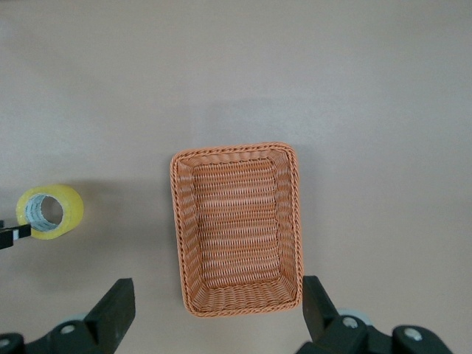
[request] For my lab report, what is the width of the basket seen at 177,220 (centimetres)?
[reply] 24.3 centimetres
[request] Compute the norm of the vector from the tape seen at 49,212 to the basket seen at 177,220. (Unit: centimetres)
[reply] 29.8 centimetres
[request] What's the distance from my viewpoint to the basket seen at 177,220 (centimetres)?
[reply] 55.2 centimetres
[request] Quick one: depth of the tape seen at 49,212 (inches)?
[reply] 24.2 inches
